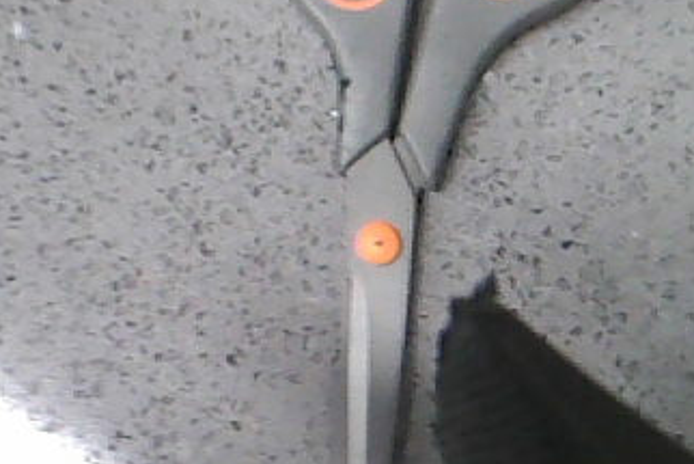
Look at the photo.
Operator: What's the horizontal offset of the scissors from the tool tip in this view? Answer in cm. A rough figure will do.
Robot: 5 centimetres to the right, more or less.
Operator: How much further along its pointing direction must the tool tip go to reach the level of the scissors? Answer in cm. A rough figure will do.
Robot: About 14 centimetres along the axis.
